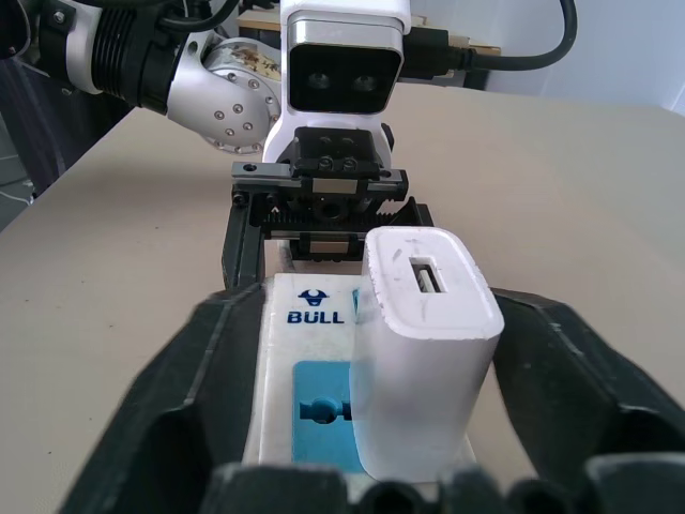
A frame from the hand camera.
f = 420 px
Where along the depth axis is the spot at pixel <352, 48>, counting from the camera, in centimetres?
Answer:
14.6
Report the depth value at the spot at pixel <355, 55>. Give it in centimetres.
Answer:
14.8
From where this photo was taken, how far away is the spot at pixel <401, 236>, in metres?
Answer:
0.105
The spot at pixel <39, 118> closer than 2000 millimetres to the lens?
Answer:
Yes.
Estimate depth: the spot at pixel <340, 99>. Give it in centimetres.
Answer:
16.8
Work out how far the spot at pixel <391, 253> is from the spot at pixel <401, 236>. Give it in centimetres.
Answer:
0.8
